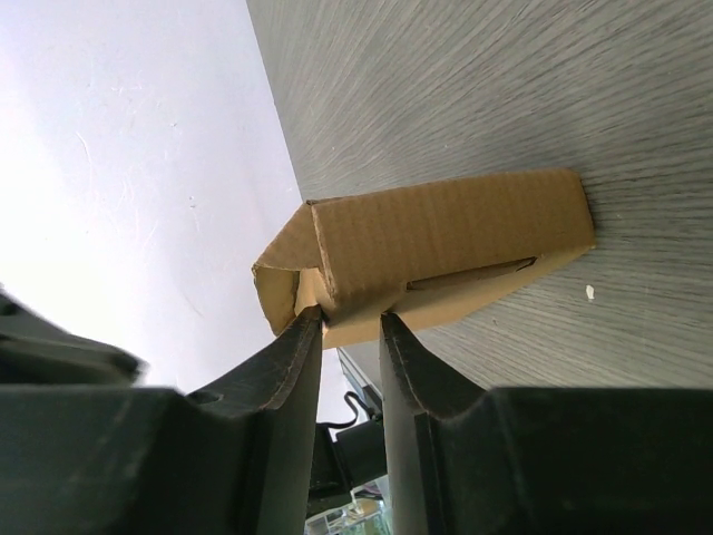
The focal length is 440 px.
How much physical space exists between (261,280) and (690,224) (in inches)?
4.30

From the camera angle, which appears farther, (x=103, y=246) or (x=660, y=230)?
(x=103, y=246)

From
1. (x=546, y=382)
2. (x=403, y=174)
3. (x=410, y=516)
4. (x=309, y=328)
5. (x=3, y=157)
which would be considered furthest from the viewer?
(x=3, y=157)

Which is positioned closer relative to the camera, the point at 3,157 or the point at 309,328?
the point at 309,328

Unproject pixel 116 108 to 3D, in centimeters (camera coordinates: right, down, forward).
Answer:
(-37.3, -24.4, 66.7)

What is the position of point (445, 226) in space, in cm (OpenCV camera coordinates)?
(2.3, -1.1, 11.6)

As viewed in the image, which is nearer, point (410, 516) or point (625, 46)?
point (410, 516)

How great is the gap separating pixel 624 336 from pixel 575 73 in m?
0.07

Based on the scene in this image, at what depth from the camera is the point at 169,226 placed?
705 millimetres

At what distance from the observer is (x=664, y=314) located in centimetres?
11.0

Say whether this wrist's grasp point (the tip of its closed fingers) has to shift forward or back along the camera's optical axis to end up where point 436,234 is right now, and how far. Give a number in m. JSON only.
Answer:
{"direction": "back", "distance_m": 0.034}

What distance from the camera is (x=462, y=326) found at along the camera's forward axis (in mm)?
227

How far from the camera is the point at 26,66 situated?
2.071 feet

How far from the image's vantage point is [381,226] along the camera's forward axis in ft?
0.38

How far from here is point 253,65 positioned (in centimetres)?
70.8

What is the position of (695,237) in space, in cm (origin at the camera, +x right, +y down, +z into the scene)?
(7.5, -0.6, 9.6)

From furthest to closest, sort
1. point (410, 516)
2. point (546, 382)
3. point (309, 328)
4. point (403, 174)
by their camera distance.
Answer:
point (403, 174)
point (546, 382)
point (309, 328)
point (410, 516)

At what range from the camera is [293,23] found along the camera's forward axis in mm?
353

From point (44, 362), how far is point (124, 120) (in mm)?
599

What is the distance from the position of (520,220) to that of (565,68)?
0.136 feet

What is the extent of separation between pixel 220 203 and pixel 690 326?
699mm

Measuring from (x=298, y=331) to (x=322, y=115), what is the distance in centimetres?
27.6

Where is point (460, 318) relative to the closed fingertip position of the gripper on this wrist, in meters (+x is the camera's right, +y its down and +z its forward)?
(0.055, 0.008, 0.075)

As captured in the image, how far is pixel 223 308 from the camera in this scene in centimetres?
74.2

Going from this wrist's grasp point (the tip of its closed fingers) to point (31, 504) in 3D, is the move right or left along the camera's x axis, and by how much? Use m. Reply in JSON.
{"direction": "left", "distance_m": 0.019}

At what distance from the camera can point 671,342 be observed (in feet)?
0.36

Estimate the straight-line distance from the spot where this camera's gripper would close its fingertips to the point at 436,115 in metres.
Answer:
0.10
